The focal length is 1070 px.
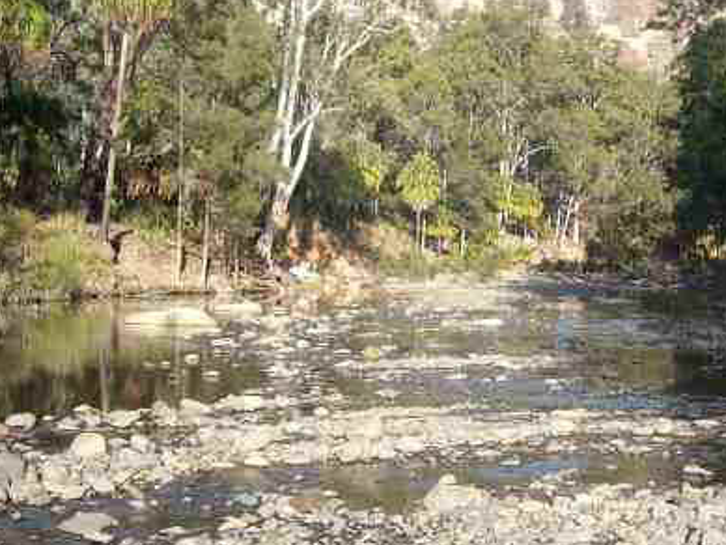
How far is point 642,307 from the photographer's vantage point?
28.8 metres

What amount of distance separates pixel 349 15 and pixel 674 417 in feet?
89.6

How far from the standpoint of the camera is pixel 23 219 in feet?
91.0

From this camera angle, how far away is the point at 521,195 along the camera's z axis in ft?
199

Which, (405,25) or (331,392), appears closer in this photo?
(331,392)

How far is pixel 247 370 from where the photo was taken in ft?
52.7

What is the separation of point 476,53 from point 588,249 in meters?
13.4

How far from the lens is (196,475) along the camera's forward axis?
9484mm

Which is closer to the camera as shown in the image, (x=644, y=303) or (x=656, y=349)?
(x=656, y=349)

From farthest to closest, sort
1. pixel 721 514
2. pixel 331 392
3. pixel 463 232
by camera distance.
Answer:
1. pixel 463 232
2. pixel 331 392
3. pixel 721 514

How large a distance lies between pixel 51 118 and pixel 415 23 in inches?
631

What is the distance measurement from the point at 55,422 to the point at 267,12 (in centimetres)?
2840

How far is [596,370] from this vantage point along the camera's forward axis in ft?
52.7

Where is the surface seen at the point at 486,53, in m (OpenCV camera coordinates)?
(7.37, -13.15, 63.16)

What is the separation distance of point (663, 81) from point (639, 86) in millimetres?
8174

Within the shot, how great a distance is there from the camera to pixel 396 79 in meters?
53.5

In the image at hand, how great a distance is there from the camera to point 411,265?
44747mm

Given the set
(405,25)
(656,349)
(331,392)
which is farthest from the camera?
(405,25)

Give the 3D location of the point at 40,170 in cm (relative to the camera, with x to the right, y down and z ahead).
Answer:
(-930, -296, 3164)

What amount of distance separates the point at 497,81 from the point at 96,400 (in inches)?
2010

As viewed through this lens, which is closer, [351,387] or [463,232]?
[351,387]

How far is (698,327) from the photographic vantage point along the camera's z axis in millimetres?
22101

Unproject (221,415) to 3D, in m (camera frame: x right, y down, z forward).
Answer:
(-1.59, 1.61, 12.31)
